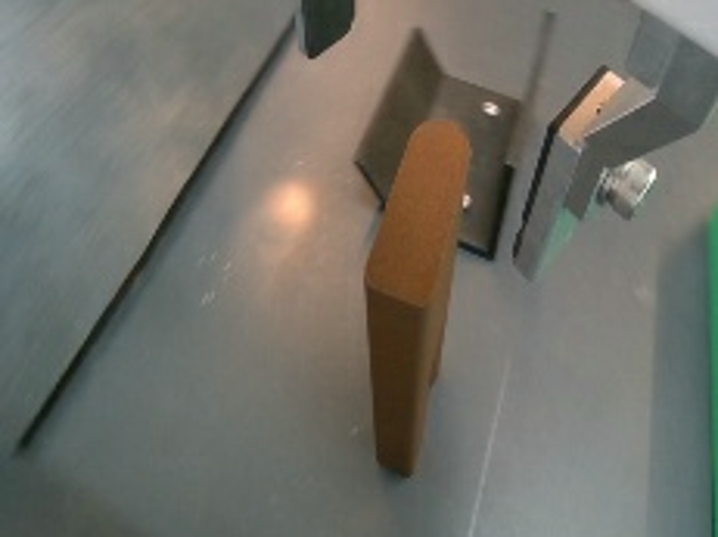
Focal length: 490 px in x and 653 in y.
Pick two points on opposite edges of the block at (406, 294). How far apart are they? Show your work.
Actual size: about 15.0 cm
Edge pixels: (382, 461), (431, 123)
Size in pixels = sqrt((431 - 382)^2 + (461 - 123)^2) = 342 px
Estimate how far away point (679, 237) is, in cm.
34.7
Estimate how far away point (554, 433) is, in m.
0.286
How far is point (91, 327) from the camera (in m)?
0.308
